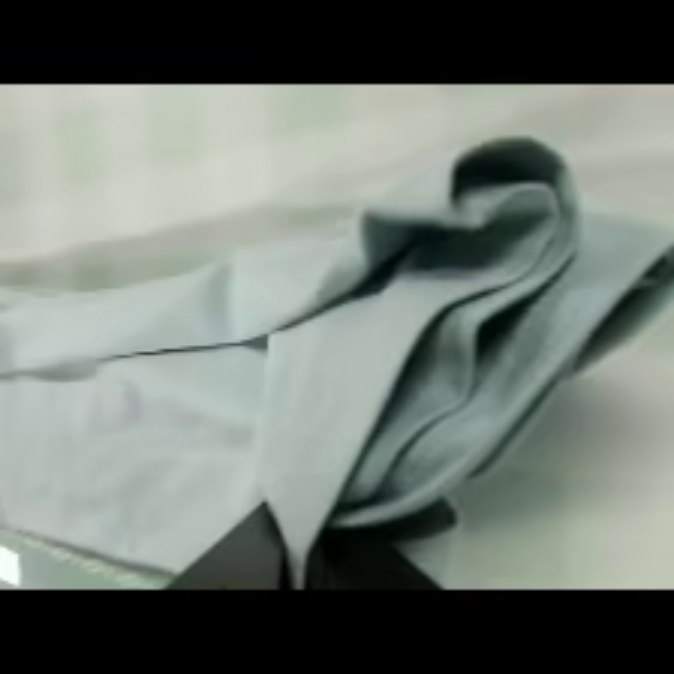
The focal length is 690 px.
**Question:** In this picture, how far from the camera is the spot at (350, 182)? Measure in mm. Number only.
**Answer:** 259

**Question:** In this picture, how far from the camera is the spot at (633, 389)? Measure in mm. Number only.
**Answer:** 199

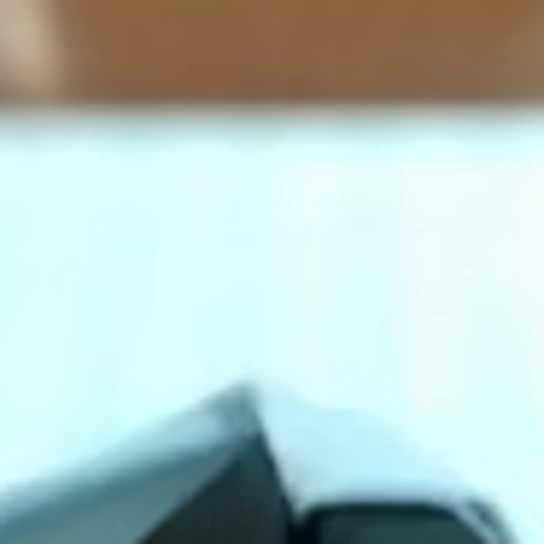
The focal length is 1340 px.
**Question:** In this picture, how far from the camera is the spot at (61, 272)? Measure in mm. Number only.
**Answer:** 834

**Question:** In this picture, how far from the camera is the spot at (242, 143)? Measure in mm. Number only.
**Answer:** 888

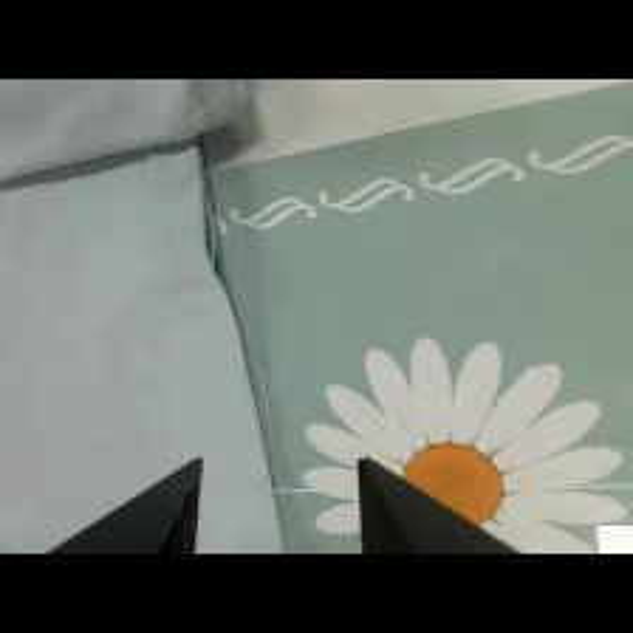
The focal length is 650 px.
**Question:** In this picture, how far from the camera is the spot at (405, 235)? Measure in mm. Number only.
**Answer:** 236

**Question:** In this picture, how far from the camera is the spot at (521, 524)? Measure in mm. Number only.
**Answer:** 265

